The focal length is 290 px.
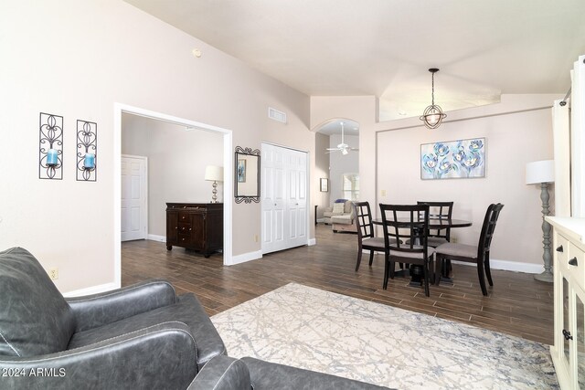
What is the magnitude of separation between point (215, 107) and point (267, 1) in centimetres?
175

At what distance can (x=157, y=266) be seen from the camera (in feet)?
14.7

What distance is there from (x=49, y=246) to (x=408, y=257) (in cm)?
362

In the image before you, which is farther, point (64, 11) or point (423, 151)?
point (423, 151)

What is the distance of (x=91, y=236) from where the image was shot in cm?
300

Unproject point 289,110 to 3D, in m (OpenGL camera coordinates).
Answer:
(-0.06, 1.68, -5.73)

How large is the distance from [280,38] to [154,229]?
5.45m

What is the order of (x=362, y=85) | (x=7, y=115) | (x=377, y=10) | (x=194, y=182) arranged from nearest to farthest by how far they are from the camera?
1. (x=7, y=115)
2. (x=377, y=10)
3. (x=362, y=85)
4. (x=194, y=182)

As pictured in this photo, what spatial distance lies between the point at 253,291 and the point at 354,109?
4.16 metres

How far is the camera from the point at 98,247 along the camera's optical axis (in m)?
3.05

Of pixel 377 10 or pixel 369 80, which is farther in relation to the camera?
pixel 369 80

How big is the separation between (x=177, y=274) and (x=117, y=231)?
1.12m

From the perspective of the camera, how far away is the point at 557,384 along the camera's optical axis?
1.70 m

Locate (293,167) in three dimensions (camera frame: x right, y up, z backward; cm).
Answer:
(3, 57, -600)

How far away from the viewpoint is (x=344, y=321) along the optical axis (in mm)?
2537

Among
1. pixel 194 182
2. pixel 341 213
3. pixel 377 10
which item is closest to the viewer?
pixel 377 10

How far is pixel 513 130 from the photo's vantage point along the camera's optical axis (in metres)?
4.36

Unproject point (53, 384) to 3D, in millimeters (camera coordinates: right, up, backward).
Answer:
(-755, -598, -917)

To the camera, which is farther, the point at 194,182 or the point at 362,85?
the point at 194,182

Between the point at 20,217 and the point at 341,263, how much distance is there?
3.93 metres

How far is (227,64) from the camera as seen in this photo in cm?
444

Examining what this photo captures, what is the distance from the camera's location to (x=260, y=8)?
308cm

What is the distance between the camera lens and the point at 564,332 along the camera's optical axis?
1.50 metres
